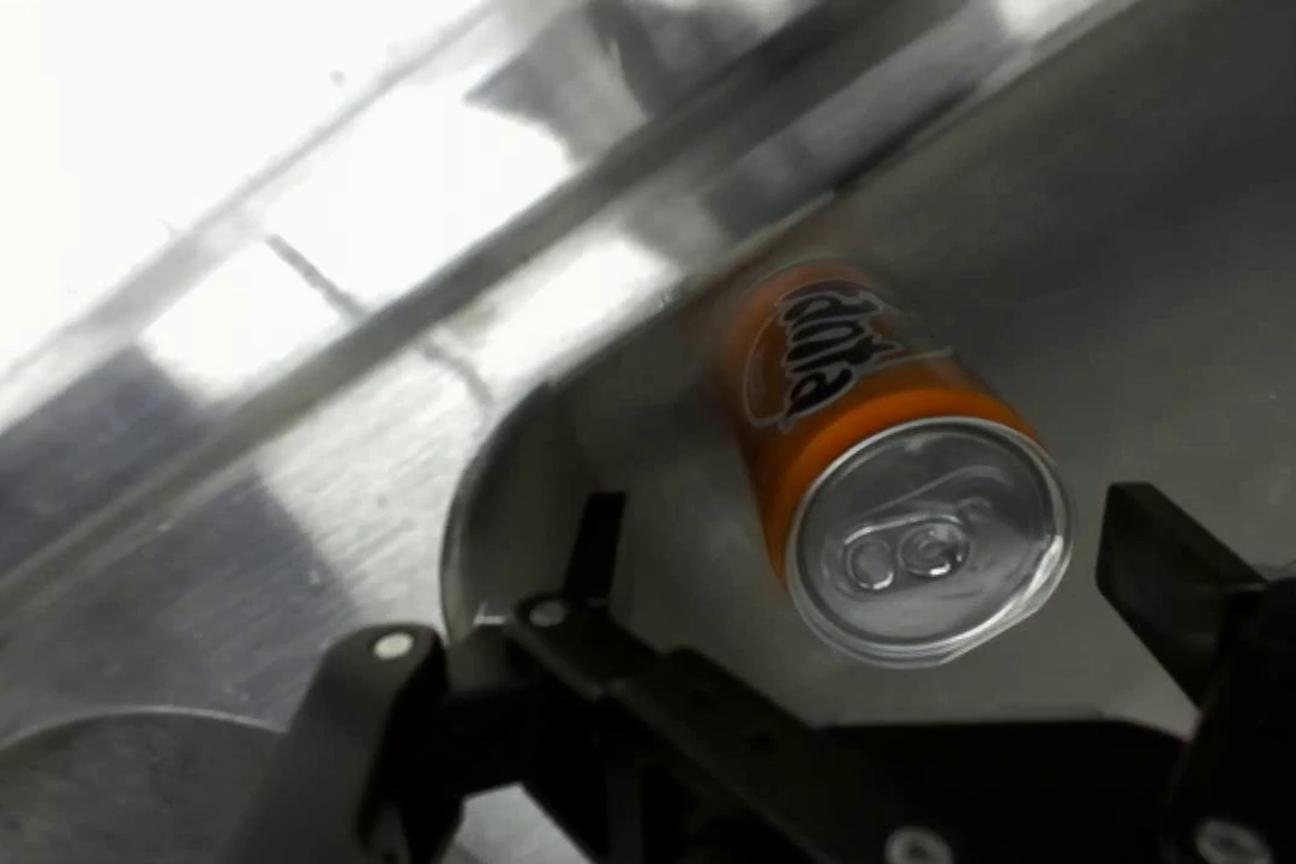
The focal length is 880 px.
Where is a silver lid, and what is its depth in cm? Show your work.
Pixel: (929, 538)
Edge pixels: (795, 598), (1058, 482)
Apparent size = √((1058 - 795)² + (598 - 482)²) = 287 px
Physical size ≈ 5.2 cm
Distance = focal length · physical size / apparent size = 880 · 5.2 / 287 = 15.9 cm
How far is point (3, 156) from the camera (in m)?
0.105
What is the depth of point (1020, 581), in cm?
16.5
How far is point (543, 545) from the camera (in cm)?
17.9
